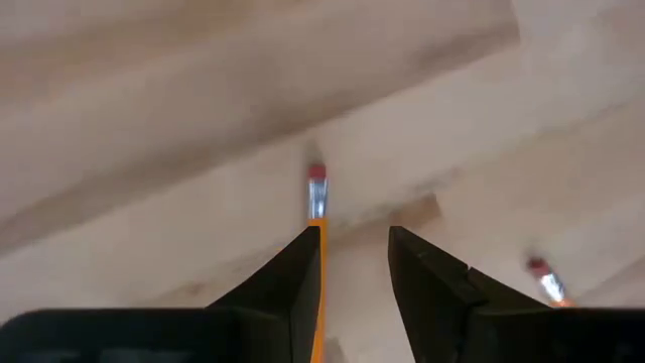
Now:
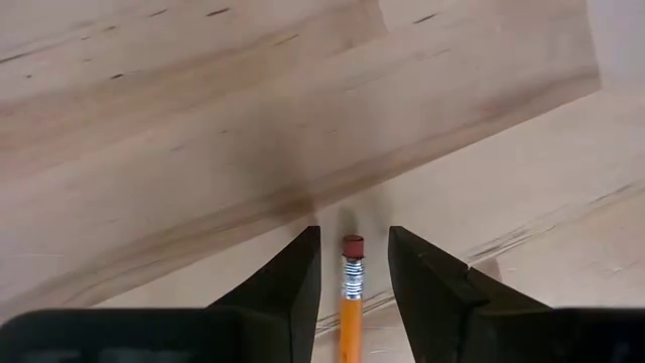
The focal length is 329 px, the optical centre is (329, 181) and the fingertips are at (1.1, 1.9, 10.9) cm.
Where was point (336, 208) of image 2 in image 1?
[301, 140]
